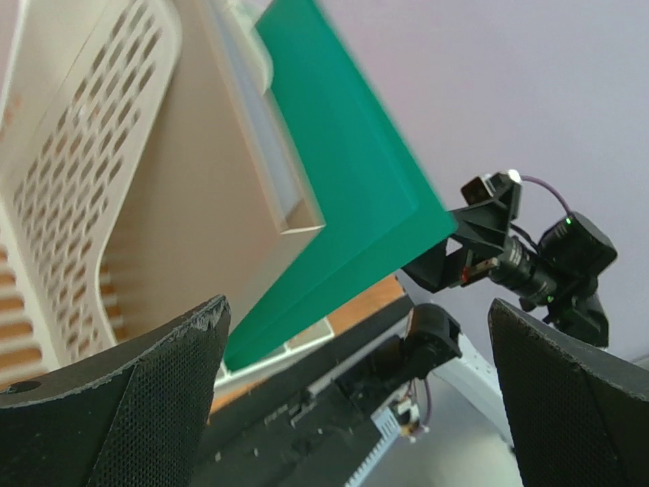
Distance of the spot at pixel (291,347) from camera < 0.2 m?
No
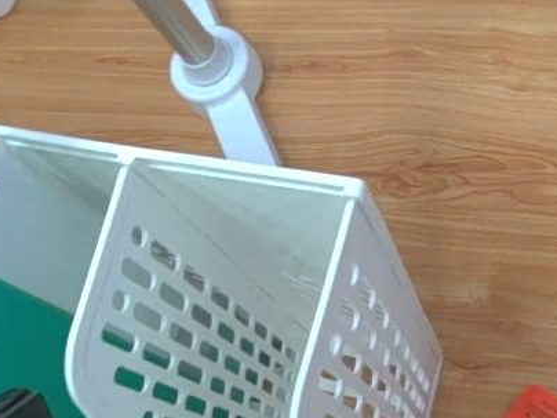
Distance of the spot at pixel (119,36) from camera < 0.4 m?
No
